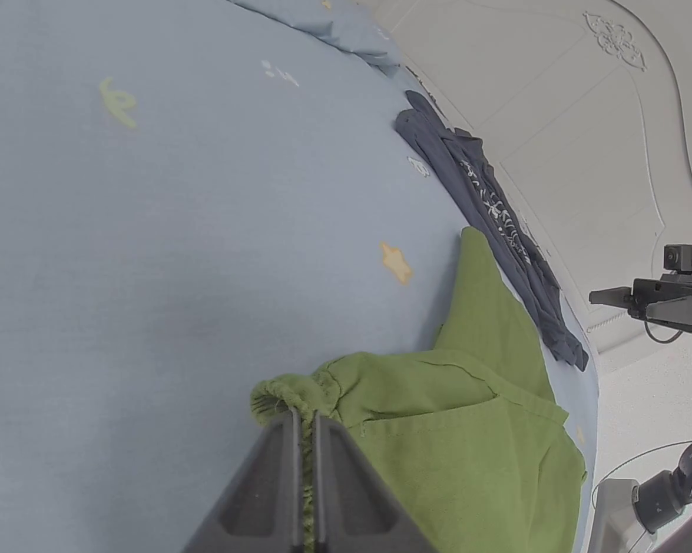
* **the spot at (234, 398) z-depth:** 5 in
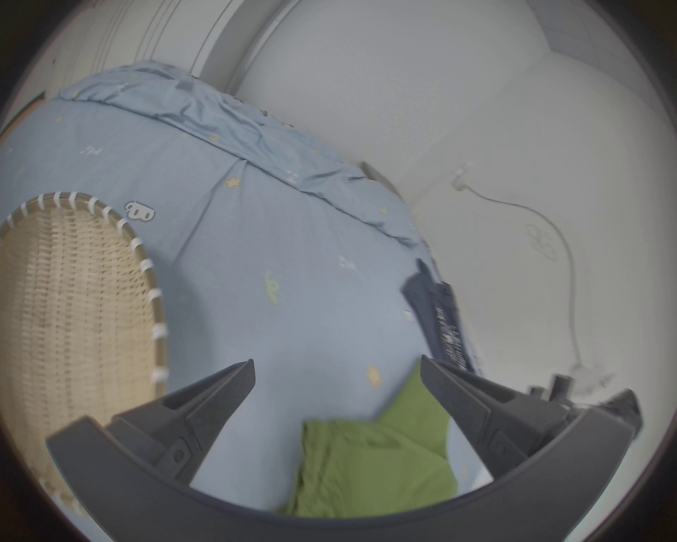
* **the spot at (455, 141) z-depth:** 44 in
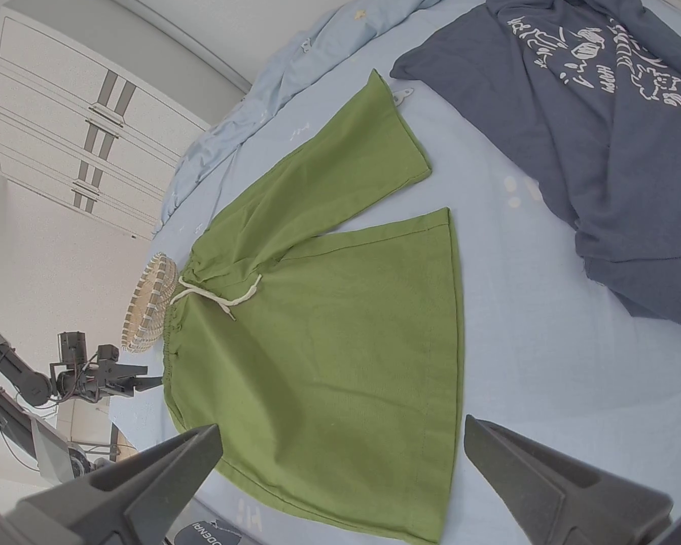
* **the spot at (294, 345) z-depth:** 11 in
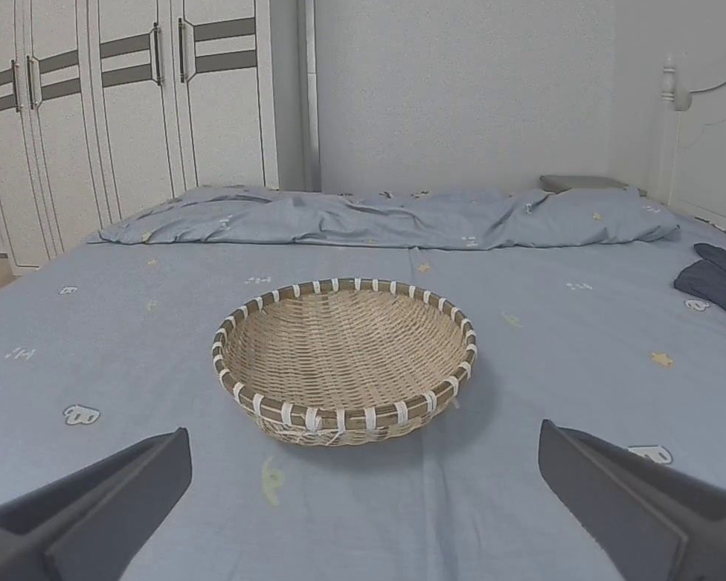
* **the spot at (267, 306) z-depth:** 20 in
